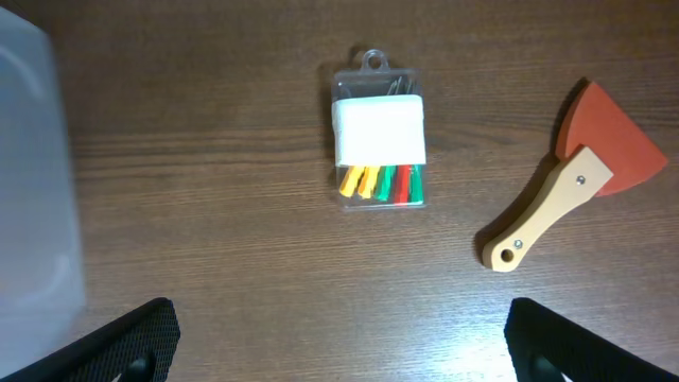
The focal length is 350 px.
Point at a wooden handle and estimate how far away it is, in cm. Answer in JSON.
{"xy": [580, 174], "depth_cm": 28.3}
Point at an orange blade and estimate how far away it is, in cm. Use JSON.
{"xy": [597, 127], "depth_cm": 29.2}
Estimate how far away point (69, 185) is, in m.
0.280
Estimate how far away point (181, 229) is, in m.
0.282
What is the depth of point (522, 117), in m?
0.300
